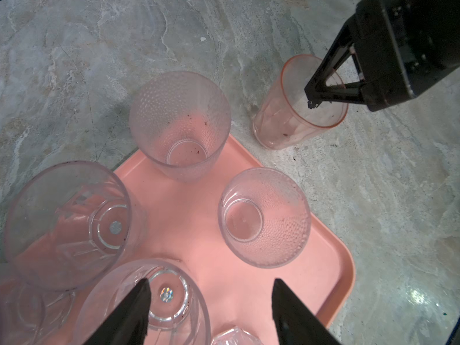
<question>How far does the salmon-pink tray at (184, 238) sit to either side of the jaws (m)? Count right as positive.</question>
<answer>-0.030</answer>
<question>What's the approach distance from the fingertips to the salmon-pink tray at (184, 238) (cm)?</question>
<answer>10.5</answer>
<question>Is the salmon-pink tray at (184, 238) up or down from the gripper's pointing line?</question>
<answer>down</answer>
